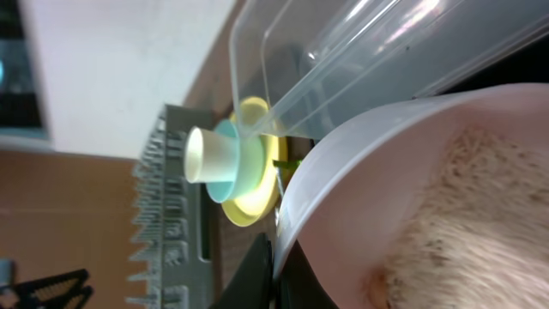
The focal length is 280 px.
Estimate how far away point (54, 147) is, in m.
1.006
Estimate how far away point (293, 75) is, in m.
0.298
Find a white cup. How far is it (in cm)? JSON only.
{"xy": [210, 164], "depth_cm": 35.3}
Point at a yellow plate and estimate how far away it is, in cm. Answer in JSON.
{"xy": [244, 209], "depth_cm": 41.7}
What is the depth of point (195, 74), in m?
0.755
